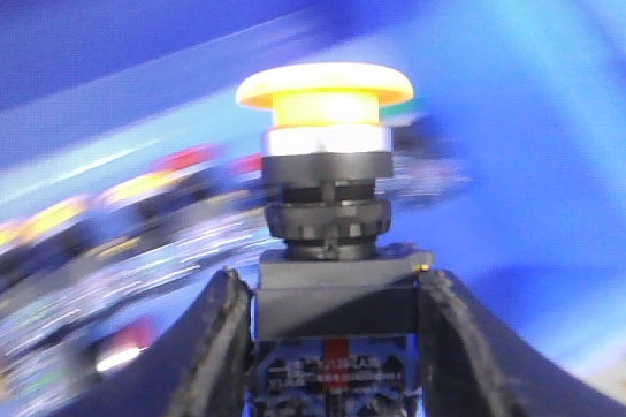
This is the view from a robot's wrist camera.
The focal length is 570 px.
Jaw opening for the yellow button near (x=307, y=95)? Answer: ~0.012 m
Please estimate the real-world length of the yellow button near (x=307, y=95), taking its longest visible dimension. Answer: ~0.038 m
